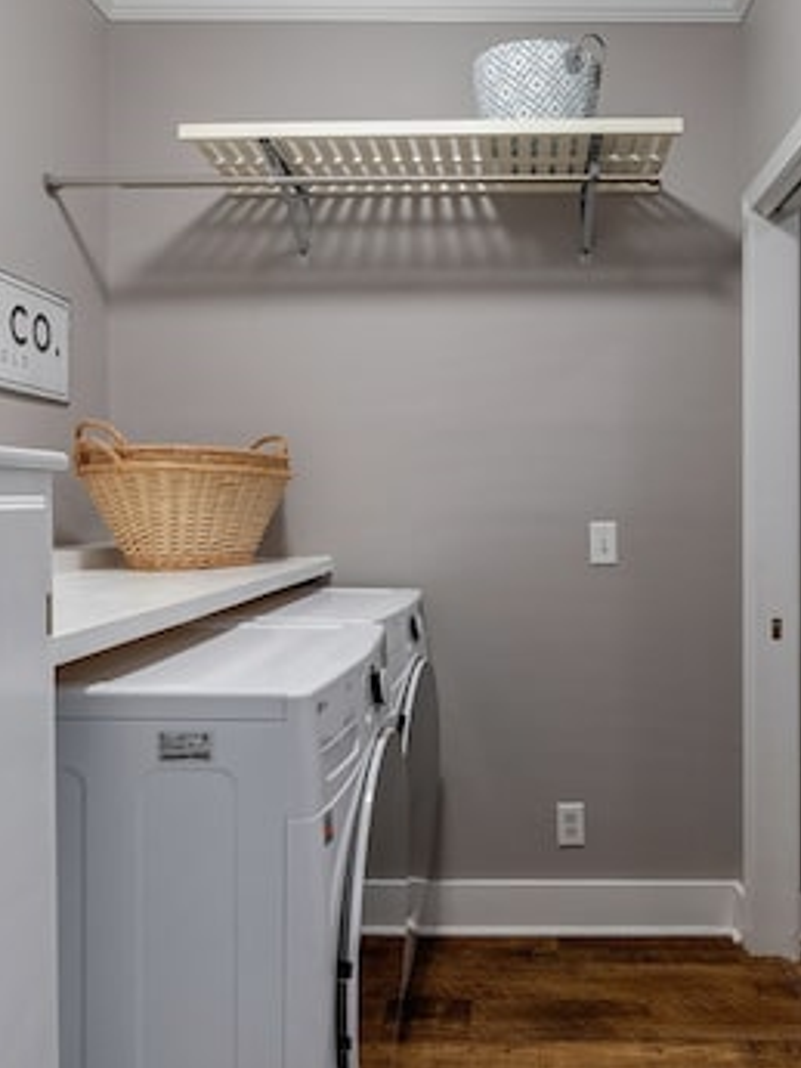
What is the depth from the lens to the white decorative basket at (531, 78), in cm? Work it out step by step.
Edges: (472, 82), (603, 74)
Physical size across the view ≈ 29.8 cm
Size in pixels = √((603 − 472)² + (82 − 74)²) = 131 px
Focal length ≈ 900 px
Distance = focal length × physical size / size in pixels = 900 × 29.8 / 131 = 204.7 cm
